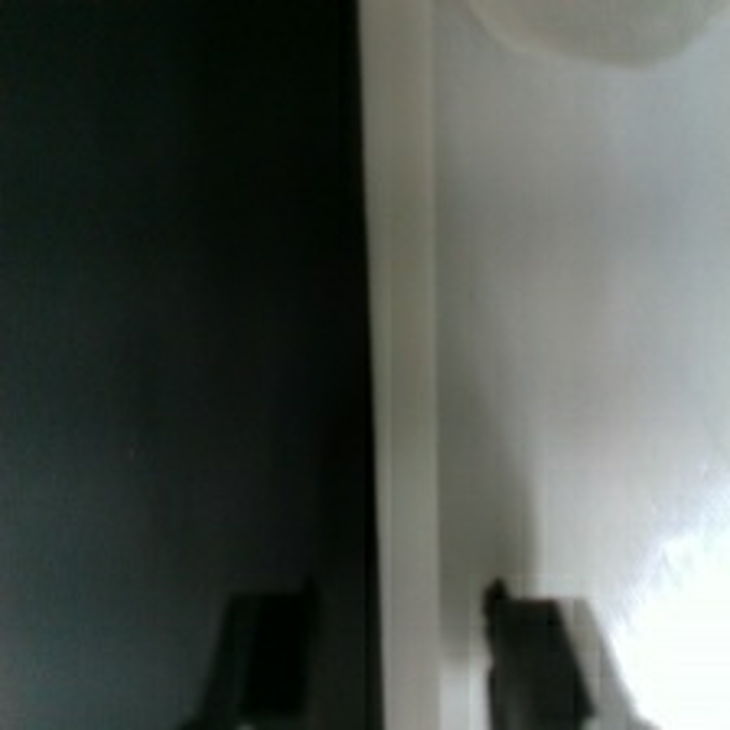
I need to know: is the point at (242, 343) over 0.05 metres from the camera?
Yep.
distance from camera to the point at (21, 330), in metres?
Looks like 0.085 metres.
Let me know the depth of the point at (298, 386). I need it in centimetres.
I'd say 8.3 centimetres.
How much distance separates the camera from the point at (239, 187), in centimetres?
It's 8.2 centimetres away.
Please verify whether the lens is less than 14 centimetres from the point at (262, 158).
Yep.
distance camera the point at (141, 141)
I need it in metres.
I'd estimate 0.080 metres.
